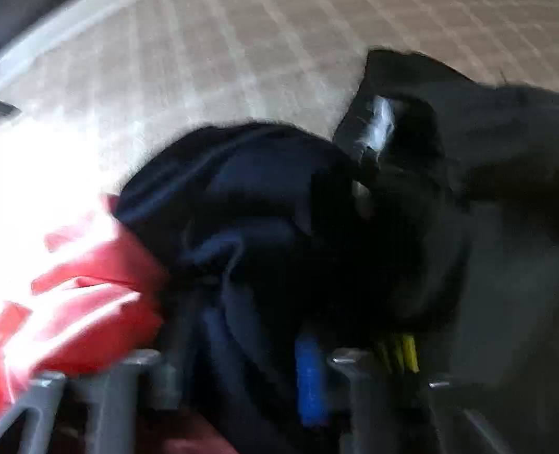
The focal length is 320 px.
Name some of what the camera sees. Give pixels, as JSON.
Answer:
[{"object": "black garment", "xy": [506, 189]}, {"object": "navy garment", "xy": [245, 199]}]

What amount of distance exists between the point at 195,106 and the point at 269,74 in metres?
0.074

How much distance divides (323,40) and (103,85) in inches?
9.67

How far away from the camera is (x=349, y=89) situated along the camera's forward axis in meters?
0.254

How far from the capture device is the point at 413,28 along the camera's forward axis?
272 mm

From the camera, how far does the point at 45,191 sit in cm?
26.5

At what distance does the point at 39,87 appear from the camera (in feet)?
1.073

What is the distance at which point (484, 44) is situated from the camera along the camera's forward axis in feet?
0.849

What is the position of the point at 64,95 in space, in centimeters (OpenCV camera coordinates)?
(-26.1, -16.2, 30.7)

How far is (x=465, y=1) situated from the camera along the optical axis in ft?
0.928

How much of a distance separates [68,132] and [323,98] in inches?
10.60

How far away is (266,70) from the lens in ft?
0.891

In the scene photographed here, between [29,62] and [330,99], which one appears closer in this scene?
[330,99]

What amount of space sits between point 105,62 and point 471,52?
0.419 metres

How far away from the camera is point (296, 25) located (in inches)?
11.33

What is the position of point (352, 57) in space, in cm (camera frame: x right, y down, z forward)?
(7.2, -15.7, 26.6)
